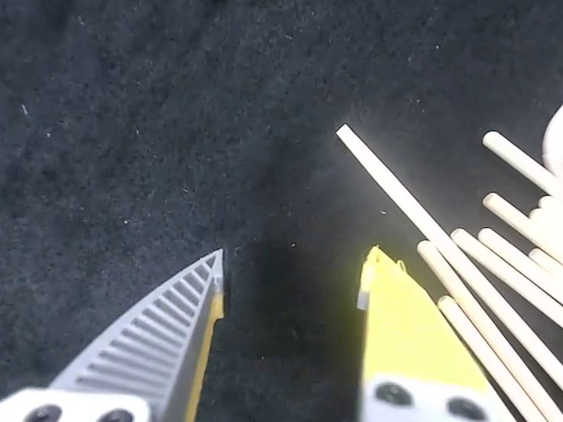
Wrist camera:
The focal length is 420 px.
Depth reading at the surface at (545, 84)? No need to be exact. ~152 millimeters
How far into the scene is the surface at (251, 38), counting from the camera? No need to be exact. ~146 millimeters
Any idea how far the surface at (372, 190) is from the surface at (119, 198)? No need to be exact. ~89 millimeters
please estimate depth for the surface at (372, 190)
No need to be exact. ~149 millimeters
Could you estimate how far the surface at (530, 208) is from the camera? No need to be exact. ~151 millimeters
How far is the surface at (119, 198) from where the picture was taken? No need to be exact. ~144 millimeters
